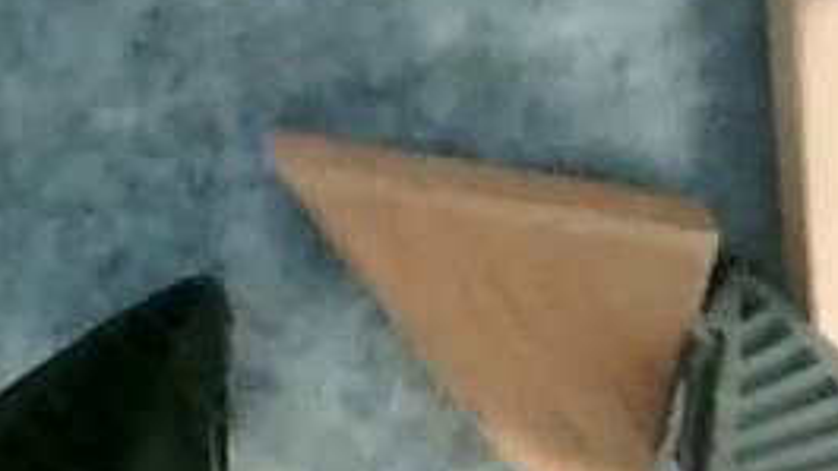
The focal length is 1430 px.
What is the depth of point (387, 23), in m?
0.111
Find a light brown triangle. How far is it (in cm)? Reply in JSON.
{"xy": [545, 295], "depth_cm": 11.2}
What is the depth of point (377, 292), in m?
0.115
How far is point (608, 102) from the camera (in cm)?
11.2
